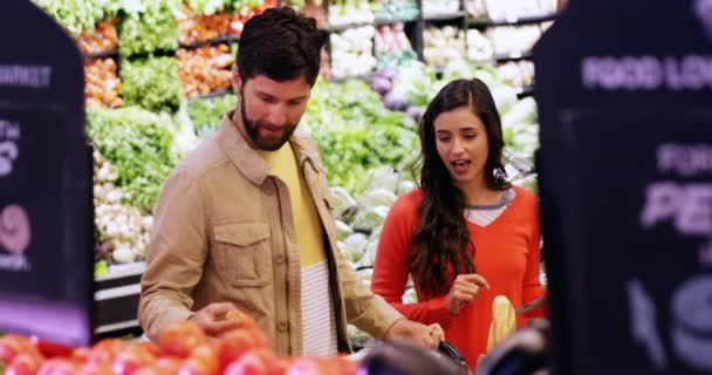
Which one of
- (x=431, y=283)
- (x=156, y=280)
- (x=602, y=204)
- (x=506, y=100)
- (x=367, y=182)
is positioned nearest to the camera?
(x=602, y=204)

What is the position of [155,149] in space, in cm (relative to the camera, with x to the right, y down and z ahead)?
(-145, -28, 760)

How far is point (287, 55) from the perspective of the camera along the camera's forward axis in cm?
303

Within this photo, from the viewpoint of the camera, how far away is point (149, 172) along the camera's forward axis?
7.41m

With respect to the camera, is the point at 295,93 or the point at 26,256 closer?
the point at 26,256

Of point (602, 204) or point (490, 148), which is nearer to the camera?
point (602, 204)

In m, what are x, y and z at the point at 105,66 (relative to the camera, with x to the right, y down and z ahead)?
(-2.03, -0.99, 8.54)

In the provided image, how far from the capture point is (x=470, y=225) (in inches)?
150

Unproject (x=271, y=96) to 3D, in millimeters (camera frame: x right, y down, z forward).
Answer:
(-248, -265, 3062)

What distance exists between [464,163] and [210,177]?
1.06m

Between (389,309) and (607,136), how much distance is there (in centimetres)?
212

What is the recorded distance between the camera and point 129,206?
24.0ft

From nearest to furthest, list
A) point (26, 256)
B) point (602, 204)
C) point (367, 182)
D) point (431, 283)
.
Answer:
point (602, 204) → point (26, 256) → point (431, 283) → point (367, 182)

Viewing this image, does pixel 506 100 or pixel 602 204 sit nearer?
pixel 602 204

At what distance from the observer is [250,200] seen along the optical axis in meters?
3.19

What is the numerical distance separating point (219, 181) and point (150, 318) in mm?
462

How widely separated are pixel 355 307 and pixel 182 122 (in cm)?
517

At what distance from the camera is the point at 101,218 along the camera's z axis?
7.12 metres

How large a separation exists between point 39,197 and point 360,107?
7131 mm

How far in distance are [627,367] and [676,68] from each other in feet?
1.33

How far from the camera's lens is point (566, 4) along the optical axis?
4.97 feet

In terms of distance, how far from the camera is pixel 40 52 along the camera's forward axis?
2.04 m

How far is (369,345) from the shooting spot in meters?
4.80
